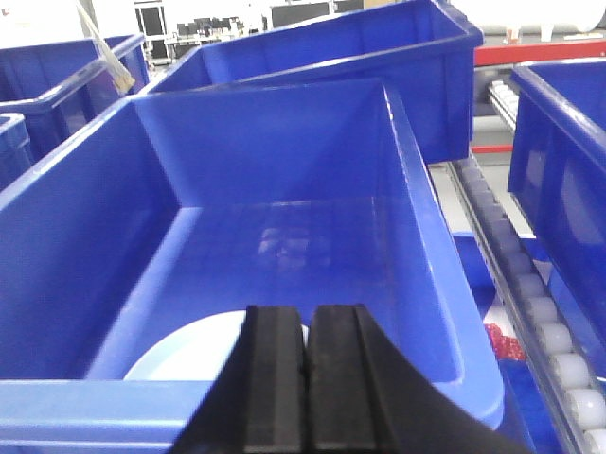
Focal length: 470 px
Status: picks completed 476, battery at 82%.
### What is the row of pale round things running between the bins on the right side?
A strip of conveyor rollers

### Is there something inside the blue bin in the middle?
Yes, there is a round white dish in it.

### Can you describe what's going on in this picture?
A dark gripper reaches in from the bottom of the view over a large blue bin holding a round white dish. More blue bins stand around it, and a strip of pale rollers runs along the right side.

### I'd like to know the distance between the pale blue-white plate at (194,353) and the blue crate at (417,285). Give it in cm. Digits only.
20.3

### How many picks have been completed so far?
476 picks

